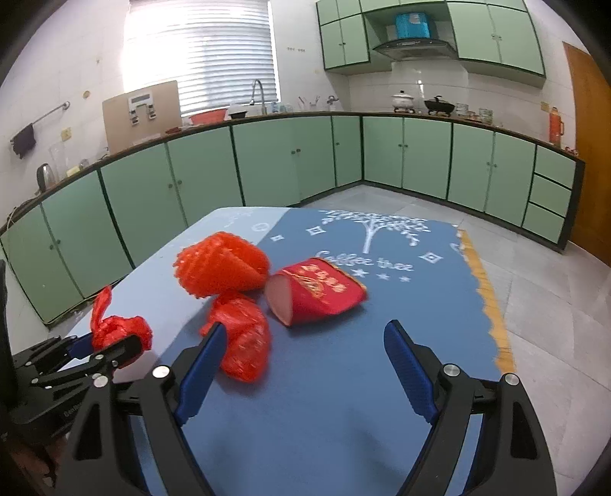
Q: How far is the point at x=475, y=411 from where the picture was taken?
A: 54 mm
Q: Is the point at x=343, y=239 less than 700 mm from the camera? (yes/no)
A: yes
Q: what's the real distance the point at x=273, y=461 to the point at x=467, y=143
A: 2050 mm
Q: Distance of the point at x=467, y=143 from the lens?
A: 1327 mm
